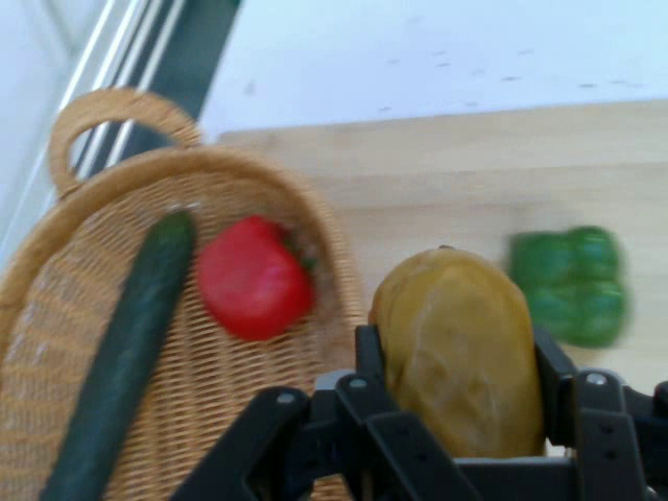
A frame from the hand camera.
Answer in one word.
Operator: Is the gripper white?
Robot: Black
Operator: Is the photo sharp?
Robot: No, much of the photo is soft and blurry, especially the background.
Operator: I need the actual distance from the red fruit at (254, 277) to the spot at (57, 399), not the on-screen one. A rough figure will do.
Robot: Roughly 19 cm.
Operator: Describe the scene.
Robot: A black gripper holds a yellow-brown, potato-like item above a light wooden surface. To the left, a wicker basket holds a long dark green cucumber and a round red item. A green item that looks like a pepper sits on the wood to the right.
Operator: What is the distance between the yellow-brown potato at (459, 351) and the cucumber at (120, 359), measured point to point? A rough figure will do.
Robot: 30 cm
